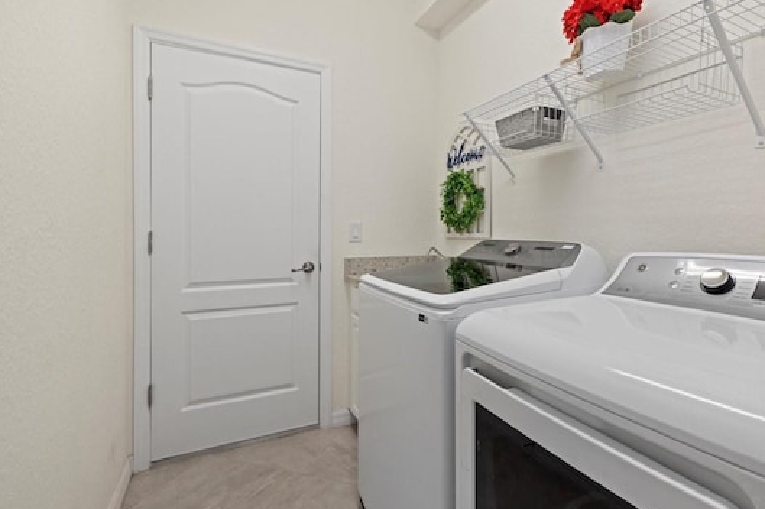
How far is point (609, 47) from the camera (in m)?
1.298
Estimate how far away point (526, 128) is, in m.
1.567
